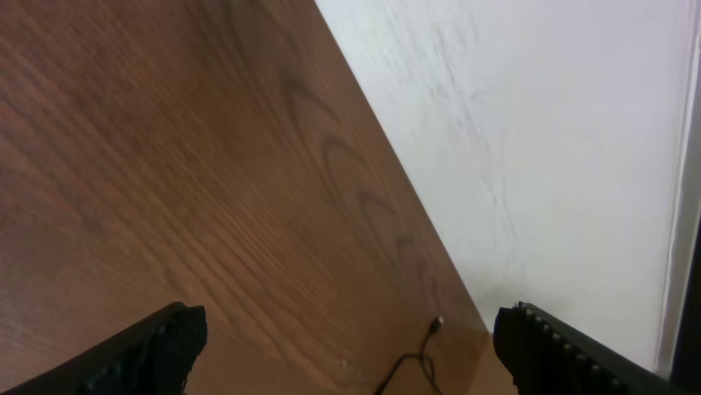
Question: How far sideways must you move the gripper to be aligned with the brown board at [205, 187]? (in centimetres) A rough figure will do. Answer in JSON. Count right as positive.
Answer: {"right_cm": -15}

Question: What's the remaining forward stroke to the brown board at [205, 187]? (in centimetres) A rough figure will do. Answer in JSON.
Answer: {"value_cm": 25}

